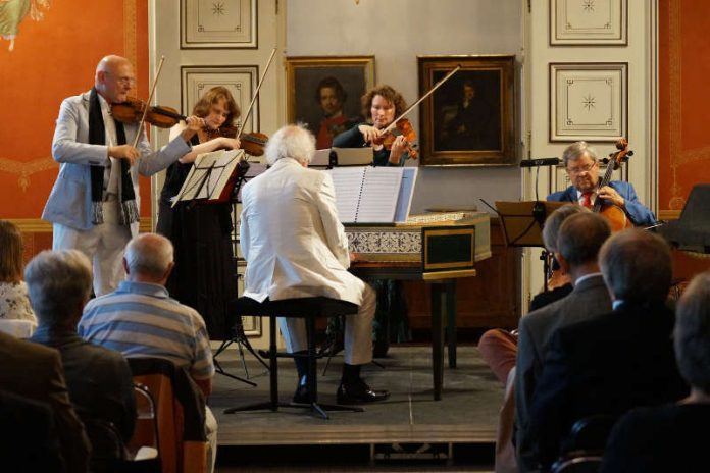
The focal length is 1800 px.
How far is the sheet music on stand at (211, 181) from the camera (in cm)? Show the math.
Opposite edges: (172, 205), (243, 150)
True size ≈ 41.5 cm
Size in pixels = √((243 − 172)² + (205 − 150)²) = 90 px
Depth = focal length × true size / size in pixels = 1800 × 41.5 / 90 = 830.0 cm
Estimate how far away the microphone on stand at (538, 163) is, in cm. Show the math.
Opposite edges: (519, 163), (561, 161)
True size ≈ 22.0 cm
Size in pixels = √((561 − 519)² + (163 − 161)²) = 42 px
Depth = focal length × true size / size in pixels = 1800 × 22.0 / 42 = 942.9 cm
